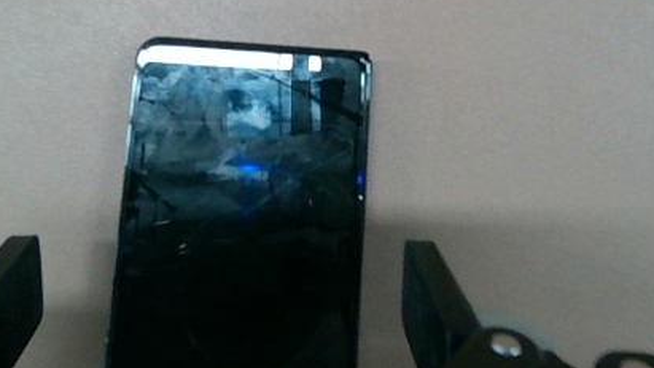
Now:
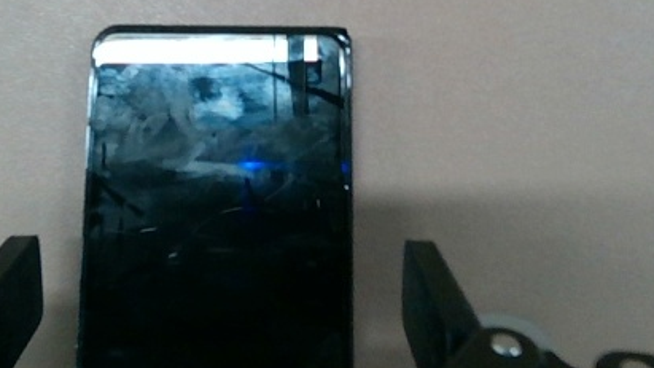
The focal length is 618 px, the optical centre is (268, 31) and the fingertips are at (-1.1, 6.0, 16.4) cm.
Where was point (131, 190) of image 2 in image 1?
[165, 188]
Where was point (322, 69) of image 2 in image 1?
[344, 88]
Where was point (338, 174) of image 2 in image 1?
[353, 184]
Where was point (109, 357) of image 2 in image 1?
[137, 338]
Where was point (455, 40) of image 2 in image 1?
[466, 69]
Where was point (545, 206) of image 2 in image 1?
[540, 226]
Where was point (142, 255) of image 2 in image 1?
[172, 247]
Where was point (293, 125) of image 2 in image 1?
[315, 137]
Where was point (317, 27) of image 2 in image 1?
[341, 50]
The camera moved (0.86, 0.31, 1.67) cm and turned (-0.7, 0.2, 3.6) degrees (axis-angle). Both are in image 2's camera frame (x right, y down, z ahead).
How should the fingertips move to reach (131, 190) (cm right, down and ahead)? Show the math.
Same point in image 1: (165, 188)
Lens distortion: small
Corrected for the turn = (165, 188) rotated by (0.7, -0.2, -3.6) degrees = (173, 186)
Disparity in x = 173 - 131 = 42 px
Pixels from centre = 173 - 268 = -95 px
Depth = (focal length * move right - pixels from centre * move ahead) / disparity = (618 * 0.86 - (-95) * 1.67) / 42 = (531.48 - (-158.65)) / 42 = 690.13 / 42 = 16.4 cm
Right of the camera = (x - centre x) * depth / focal length = (131 - 268) * 16.4 / 618 = -3.6 cm
Down from the camera = (y - centre y) * depth / focal length = (190 - 31) * 16.4 / 618 = 4.2 cm
Offset = (right, down, depth) - fingertips = (-3.6, 4.2, 16.4) - (-1.1, 6.0, 16.4) = (-2.5, -1.8, 0.0) cm
If I closed now, would that point be between the fingertips? maybe
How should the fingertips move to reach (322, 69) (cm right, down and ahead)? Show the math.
Same point in image 1: (344, 88)
Lens distortion: small
Corrected for the turn = (344, 88) rotated by (0.7, -0.2, -3.6) degrees = (345, 76)
Disparity in x = 345 - 322 = 23 px
Pixels from centre = 345 - 268 = 77 px
Depth = (focal length * move right - pixels from centre * move ahead) / disparity = (618 * 0.86 - 77 * 1.67) / 23 = (531.48 - 128.59) / 23 = 402.89 / 23 = 17.5 cm
Right of the camera = (x - centre x) * depth / focal length = (322 - 268) * 17.5 / 618 = 1.5 cm
Down from the camera = (y - centre y) * depth / focal length = (69 - 31) * 17.5 / 618 = 1.1 cm
Offset = (right, down, depth) - fingertips = (1.5, 1.1, 17.5) - (-1.1, 6.0, 16.4) = (2.6, -4.9, 1.1) cm
If I closed now, would that point be between the fingertips? no
